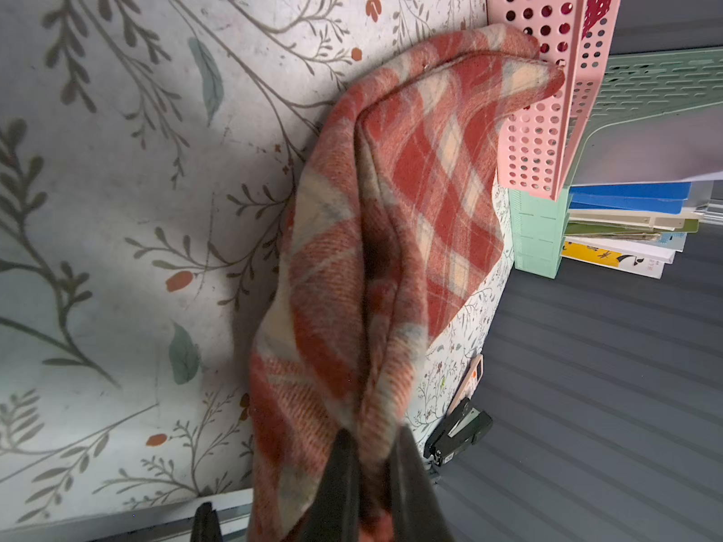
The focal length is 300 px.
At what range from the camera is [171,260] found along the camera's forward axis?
125 millimetres

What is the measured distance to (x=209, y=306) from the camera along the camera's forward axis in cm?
14.3

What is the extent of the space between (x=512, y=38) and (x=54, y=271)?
33.3cm

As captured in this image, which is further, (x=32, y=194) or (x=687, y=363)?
(x=687, y=363)

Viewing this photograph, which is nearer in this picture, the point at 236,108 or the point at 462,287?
the point at 236,108

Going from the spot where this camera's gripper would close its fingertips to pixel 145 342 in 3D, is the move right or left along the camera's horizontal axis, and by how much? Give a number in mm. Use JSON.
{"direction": "left", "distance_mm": 90}

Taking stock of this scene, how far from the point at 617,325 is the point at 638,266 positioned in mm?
122

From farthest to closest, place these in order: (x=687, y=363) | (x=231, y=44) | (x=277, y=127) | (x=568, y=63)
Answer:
(x=687, y=363), (x=568, y=63), (x=277, y=127), (x=231, y=44)

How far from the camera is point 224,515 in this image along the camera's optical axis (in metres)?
0.186

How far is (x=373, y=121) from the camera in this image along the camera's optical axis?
6.45 inches

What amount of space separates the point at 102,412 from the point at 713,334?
2.864 ft

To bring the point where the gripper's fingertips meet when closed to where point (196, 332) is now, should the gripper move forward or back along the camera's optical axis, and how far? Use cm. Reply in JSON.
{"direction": "forward", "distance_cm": 4.6}

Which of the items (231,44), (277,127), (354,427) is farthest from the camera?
(277,127)

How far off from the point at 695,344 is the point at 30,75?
879 mm

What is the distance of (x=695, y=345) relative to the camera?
554 mm

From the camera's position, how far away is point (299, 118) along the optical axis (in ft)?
0.508

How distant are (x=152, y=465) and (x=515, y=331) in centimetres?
72.5

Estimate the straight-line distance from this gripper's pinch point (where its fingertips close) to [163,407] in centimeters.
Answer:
10.0

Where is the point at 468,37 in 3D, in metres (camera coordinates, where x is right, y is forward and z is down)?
(0.082, 0.229, -0.166)

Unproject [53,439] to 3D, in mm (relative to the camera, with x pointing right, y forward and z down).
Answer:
(-108, 110, 55)

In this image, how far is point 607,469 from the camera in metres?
0.543

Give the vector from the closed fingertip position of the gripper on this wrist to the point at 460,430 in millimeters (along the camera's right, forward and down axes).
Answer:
(170, 430, 209)

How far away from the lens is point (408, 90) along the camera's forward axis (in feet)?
0.622

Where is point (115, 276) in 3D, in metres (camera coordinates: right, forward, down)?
(-0.088, 0.112, 0.002)

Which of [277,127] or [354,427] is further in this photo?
[277,127]

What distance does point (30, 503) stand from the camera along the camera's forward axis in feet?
0.359

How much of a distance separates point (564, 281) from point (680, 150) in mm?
346
